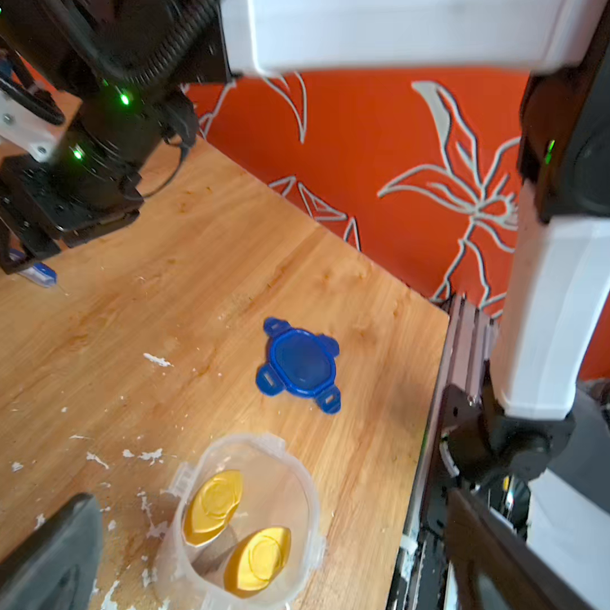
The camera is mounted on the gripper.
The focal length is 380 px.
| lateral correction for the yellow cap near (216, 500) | 3.2 centimetres to the left |
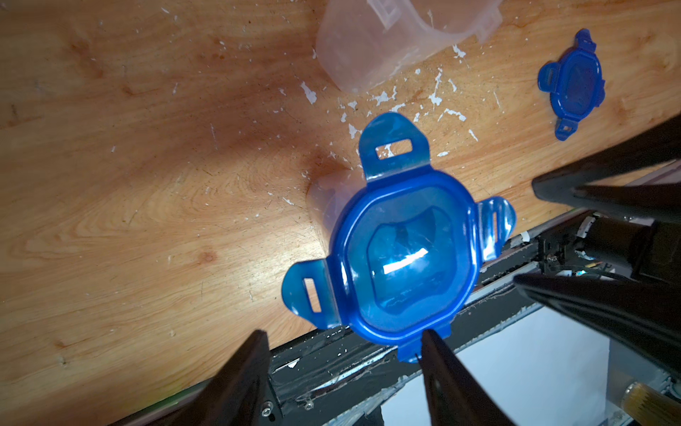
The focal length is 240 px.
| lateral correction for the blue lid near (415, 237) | 3.3 centimetres to the right |
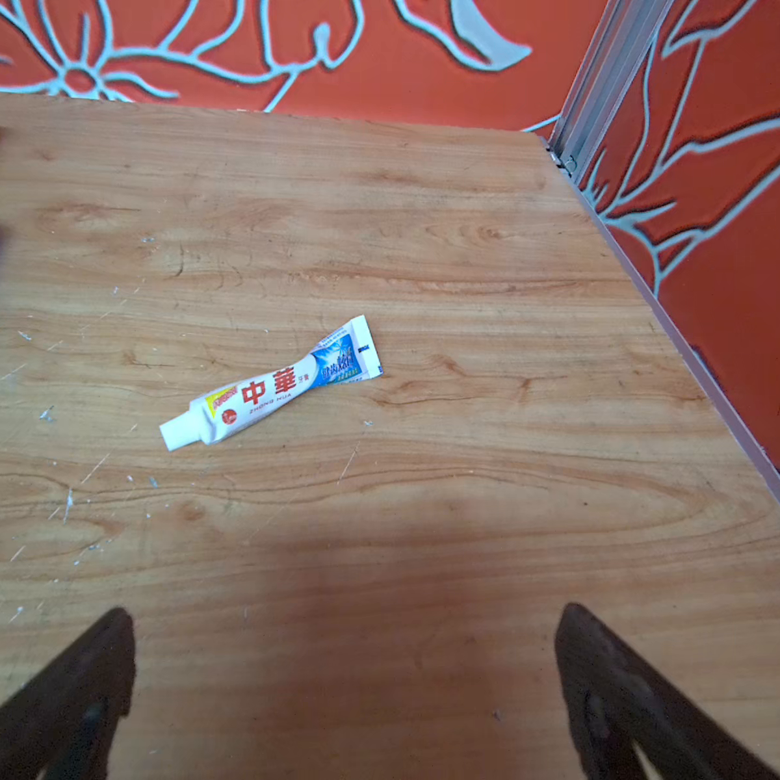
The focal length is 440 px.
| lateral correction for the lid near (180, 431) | 6.9 centimetres to the left |
